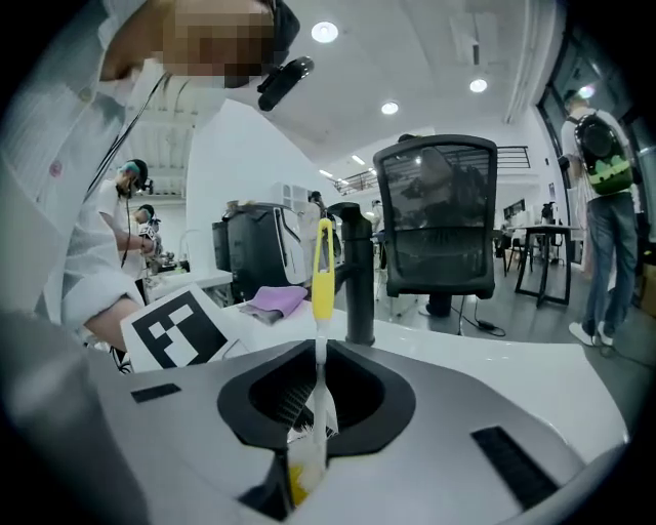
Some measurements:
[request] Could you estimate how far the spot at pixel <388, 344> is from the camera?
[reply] ~207 mm
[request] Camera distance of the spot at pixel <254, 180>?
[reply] ~2247 mm
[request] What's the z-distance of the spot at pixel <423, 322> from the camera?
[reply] ~1021 mm
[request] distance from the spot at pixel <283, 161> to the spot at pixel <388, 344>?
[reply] ~3547 mm
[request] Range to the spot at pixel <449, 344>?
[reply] ~170 mm
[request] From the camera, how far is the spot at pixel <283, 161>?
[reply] ~2780 mm
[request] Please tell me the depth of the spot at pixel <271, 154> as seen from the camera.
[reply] ~2508 mm
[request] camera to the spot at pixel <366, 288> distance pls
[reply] ~199 mm
